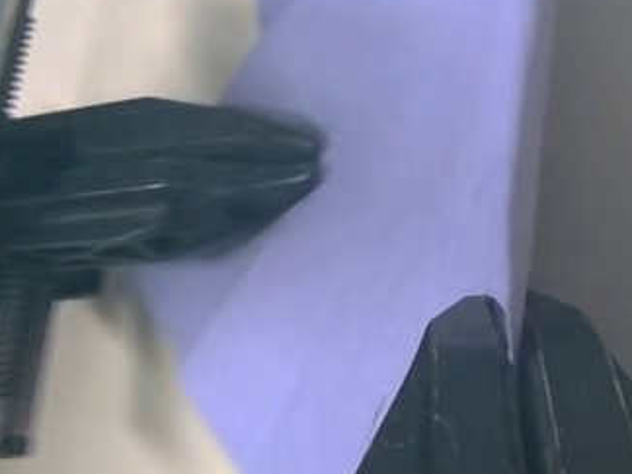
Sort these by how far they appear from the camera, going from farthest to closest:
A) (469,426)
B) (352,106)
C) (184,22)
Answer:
(184,22) > (352,106) > (469,426)

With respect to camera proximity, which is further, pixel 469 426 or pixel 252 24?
pixel 252 24

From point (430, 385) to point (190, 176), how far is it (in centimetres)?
8.9

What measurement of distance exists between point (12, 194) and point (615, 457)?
145 mm

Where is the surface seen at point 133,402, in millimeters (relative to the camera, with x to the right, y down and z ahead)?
(-44, 41, 197)

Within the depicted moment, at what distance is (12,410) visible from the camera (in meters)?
0.17

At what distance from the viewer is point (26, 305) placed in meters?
0.18

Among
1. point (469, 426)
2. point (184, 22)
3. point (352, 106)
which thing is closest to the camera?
point (469, 426)

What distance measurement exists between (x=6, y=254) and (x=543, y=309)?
0.13 meters

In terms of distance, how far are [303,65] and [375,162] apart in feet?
0.10

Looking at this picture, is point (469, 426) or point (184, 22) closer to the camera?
point (469, 426)

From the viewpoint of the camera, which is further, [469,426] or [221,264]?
[221,264]

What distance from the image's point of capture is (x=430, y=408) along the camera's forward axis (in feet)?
0.22

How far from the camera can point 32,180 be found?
0.17 m

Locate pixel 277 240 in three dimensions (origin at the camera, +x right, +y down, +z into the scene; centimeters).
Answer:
(-0.7, 0.1, 15.5)

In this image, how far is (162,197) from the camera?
5.90 inches

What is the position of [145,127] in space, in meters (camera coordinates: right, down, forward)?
(-0.033, -0.022, 0.157)

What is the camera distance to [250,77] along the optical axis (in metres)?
0.17

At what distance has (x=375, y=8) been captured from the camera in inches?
5.79

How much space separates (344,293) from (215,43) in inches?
3.62

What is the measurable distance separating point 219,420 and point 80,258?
44 millimetres

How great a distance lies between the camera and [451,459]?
0.06 meters

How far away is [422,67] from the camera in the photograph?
13.4 centimetres
